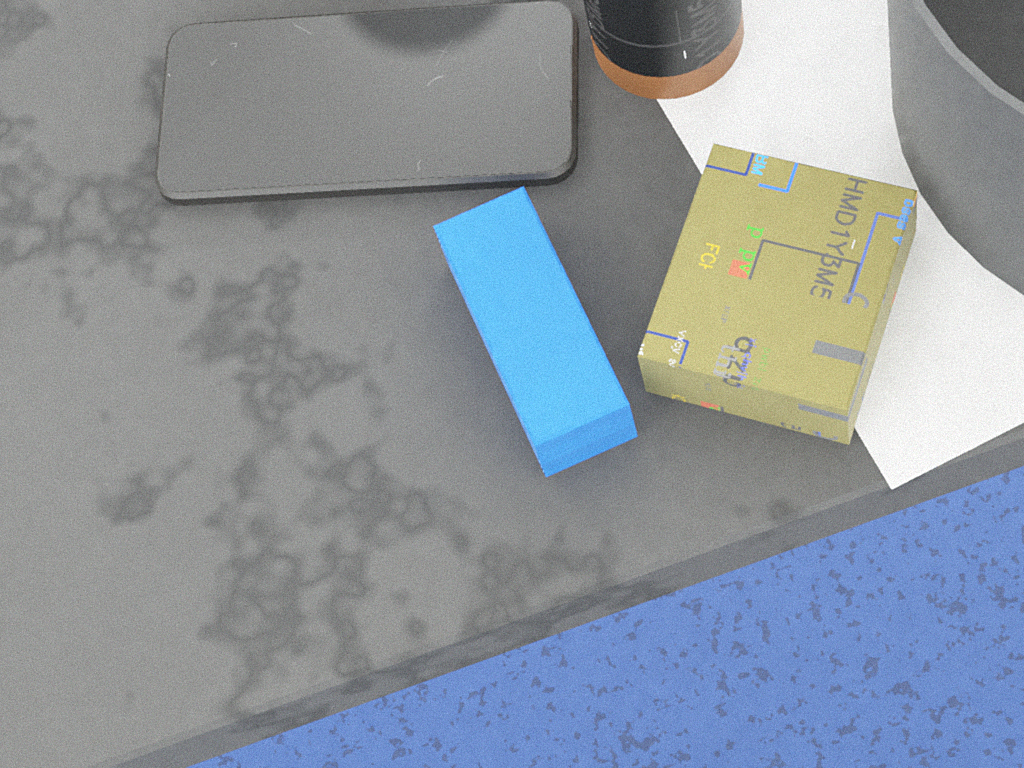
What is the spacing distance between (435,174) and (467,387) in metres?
0.078

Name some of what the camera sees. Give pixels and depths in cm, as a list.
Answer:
- phone [370,103]: 80.7 cm
- block [536,332]: 74.0 cm

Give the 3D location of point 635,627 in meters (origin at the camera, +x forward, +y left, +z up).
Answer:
(1.580, -0.084, -0.167)

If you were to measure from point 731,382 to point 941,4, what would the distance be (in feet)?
0.549

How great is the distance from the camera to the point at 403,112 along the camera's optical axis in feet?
2.638

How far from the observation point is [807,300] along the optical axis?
0.729 m

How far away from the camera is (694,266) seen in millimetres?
739

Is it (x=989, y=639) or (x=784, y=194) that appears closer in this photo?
(x=784, y=194)

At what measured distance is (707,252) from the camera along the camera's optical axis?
74.1 centimetres

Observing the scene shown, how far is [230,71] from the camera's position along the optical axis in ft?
2.695

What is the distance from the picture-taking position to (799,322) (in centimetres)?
72.6

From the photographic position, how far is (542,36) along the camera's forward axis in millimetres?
808

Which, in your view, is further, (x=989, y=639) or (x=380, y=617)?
(x=989, y=639)

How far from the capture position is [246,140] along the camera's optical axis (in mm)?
809

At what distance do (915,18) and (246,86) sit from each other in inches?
10.11

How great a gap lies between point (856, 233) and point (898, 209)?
0.051 ft

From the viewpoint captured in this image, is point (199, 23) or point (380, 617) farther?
point (199, 23)

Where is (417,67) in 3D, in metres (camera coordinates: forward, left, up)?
(0.811, 0.033, 0.111)
